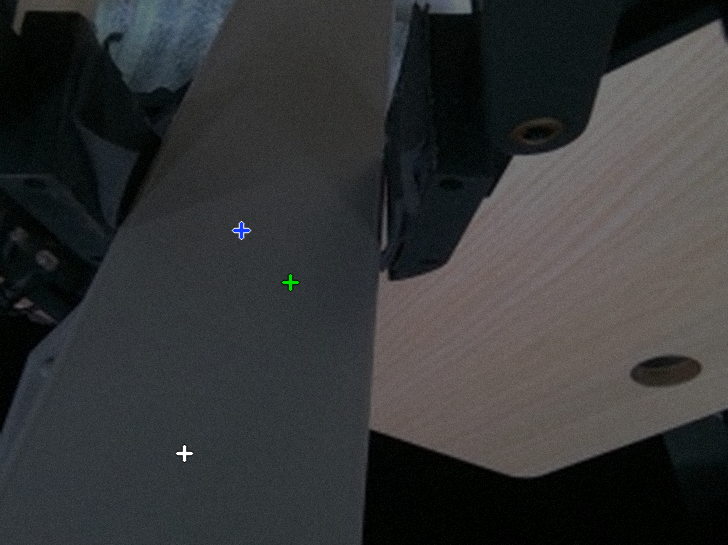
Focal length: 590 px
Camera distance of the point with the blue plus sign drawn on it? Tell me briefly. Maybe 8.9 cm.
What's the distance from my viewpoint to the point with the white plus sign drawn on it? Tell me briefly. The depth is 6.9 cm.
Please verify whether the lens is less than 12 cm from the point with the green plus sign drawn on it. yes
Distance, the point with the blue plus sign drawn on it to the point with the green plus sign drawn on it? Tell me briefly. Around 1.2 cm, point to point.
